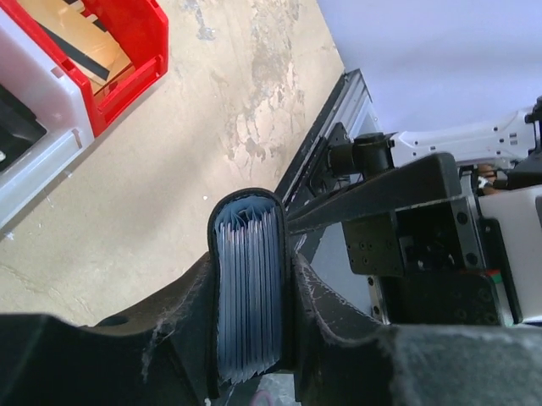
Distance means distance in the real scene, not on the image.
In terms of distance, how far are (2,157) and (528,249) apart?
0.36 metres

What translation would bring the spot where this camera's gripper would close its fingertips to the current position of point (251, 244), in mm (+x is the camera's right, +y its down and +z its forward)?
(-2, -9, -15)

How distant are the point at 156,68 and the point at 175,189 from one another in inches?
5.42

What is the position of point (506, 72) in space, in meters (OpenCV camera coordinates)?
(0.487, -0.283, 0.688)

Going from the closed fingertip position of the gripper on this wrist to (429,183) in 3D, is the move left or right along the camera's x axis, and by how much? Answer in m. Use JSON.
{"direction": "right", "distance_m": 0.080}

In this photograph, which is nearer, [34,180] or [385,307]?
[385,307]

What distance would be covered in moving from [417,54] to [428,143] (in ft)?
1.09

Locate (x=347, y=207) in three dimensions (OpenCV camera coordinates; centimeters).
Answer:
(3.9, 0.1, 17.8)

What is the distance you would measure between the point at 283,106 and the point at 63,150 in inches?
15.26

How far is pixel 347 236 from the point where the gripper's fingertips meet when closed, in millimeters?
102

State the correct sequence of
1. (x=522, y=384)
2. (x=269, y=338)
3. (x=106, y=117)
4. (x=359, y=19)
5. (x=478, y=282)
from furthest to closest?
(x=359, y=19) > (x=106, y=117) > (x=478, y=282) > (x=269, y=338) > (x=522, y=384)

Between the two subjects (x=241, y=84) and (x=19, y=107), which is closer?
(x=19, y=107)

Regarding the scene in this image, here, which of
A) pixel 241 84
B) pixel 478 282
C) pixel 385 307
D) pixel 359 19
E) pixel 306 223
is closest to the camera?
pixel 478 282

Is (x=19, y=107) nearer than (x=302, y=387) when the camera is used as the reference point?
No

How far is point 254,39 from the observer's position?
0.53m

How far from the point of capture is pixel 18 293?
277 mm

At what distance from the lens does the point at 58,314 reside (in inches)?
11.72

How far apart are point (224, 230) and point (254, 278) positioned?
0.075 feet

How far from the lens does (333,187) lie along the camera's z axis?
0.68 meters

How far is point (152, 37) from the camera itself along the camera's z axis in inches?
12.96

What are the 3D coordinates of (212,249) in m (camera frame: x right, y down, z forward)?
(-0.025, 0.017, 0.132)

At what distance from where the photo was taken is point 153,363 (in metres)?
0.06

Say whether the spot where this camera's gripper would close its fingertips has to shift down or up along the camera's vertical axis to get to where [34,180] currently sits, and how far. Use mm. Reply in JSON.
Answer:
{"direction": "up", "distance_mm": 45}

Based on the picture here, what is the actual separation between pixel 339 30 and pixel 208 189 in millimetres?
561

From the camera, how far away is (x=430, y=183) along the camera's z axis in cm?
15.2

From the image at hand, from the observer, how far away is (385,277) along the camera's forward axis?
20.7 cm

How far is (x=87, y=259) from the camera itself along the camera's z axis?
320 millimetres
